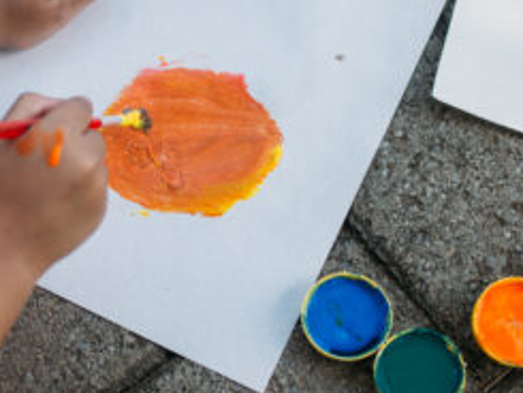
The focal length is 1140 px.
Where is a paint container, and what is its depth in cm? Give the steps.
Location: (346, 317)
Opposite edges: (304, 302), (387, 329)
Size in the image = sqrt((387 - 304)^2 + (329 - 302)^2) = 87 px
Physical size ≈ 4.0 cm
Distance = focal length * physical size / size in the image = 1140 * 4.0 / 87 = 52.4 cm
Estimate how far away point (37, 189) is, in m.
0.426
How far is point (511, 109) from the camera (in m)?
0.539
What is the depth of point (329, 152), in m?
0.530
